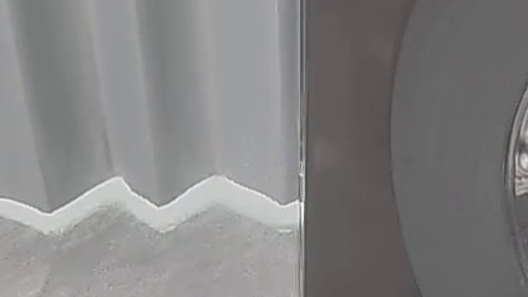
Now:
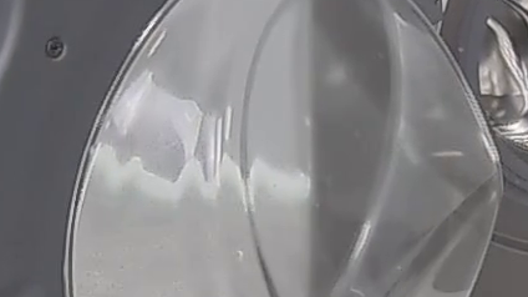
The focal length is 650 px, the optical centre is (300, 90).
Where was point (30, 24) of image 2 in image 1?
moved
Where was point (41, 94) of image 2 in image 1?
moved
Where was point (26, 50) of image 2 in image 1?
moved
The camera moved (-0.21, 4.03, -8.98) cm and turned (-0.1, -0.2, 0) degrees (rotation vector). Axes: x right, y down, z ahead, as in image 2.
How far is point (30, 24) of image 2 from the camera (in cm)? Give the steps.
Same point in image 1: it moved, so can't triangulate
Depth ≈ 22.2 cm
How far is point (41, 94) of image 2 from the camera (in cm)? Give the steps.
Same point in image 1: it moved, so can't triangulate
Depth ≈ 23.1 cm
